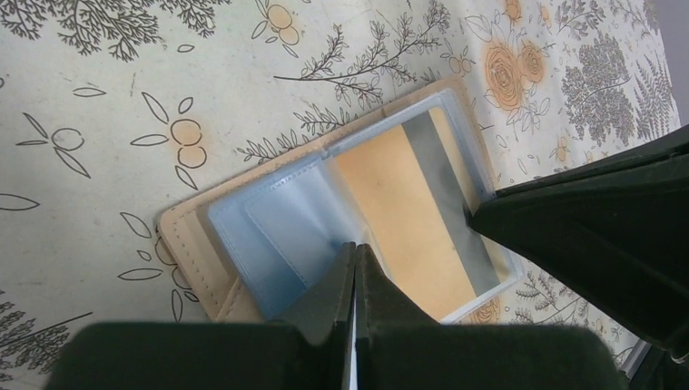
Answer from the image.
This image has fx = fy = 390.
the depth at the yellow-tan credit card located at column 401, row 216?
174 millimeters

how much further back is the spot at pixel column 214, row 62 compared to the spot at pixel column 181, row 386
107 millimeters

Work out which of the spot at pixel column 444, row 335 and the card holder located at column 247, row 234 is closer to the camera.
the spot at pixel column 444, row 335

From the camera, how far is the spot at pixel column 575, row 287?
146 millimeters

